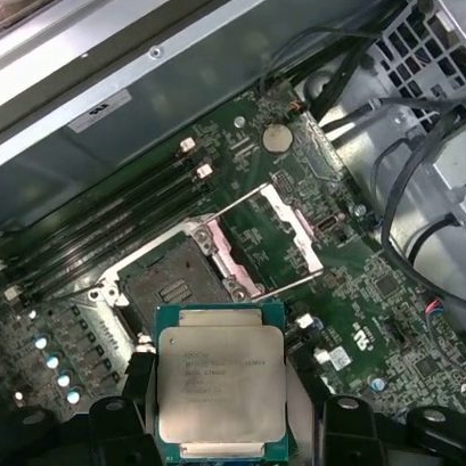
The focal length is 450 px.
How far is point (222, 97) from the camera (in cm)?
30.5
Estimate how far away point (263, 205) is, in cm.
30.7
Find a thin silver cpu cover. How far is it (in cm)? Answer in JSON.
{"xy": [221, 375], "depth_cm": 15.2}
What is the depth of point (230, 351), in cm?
15.3
